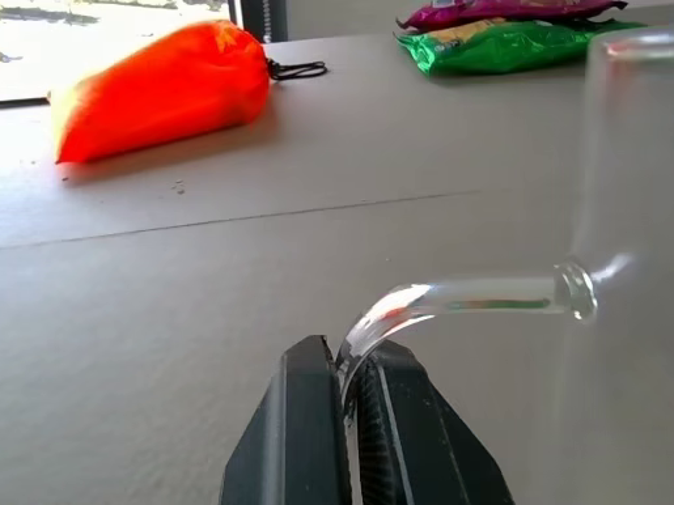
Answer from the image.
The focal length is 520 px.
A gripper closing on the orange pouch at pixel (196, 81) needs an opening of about 6.6 cm.
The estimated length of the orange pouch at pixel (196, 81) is 15.7 cm.
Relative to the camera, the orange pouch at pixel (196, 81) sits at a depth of 35.6 cm.
